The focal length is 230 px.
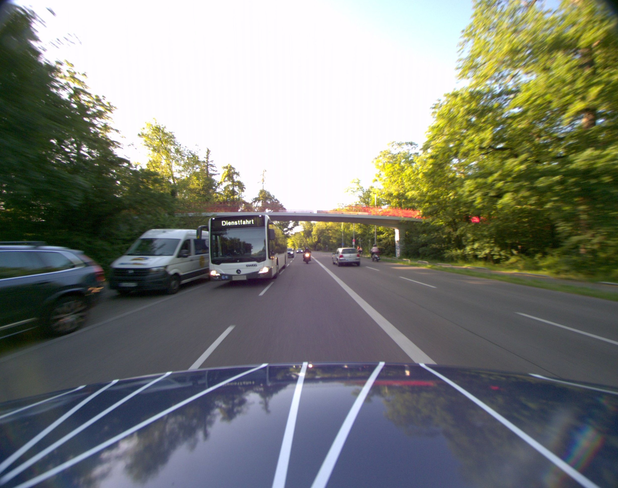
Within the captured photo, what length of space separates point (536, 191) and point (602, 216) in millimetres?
2796

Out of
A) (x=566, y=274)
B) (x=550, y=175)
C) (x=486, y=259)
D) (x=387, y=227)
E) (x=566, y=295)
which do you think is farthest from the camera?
(x=387, y=227)

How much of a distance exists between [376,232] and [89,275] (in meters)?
34.7

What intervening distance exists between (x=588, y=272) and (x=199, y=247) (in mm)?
17406

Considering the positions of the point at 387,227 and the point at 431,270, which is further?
the point at 387,227

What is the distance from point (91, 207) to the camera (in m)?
9.78

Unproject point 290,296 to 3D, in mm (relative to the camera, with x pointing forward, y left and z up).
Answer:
(7805, 631, -1804)

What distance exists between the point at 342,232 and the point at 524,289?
62456 mm

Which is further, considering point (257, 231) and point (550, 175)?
point (550, 175)

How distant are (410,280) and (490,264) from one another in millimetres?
12133

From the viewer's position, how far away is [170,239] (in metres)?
8.95

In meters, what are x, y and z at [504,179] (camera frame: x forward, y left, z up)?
(10.12, -8.56, 2.80)

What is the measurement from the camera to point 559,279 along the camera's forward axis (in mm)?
10687

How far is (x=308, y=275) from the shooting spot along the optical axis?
13.0 metres

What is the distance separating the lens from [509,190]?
978 cm

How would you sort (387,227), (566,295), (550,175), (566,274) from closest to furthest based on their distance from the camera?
(566,295) → (550,175) → (566,274) → (387,227)

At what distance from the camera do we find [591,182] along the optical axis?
8.97 m

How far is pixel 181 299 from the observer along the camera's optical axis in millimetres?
7998

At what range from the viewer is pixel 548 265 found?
1308cm

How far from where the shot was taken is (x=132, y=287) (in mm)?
7191

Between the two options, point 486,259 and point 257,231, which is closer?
point 257,231

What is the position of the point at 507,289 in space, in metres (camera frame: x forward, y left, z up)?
(7.88, -6.83, -1.56)

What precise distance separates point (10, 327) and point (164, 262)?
455 centimetres
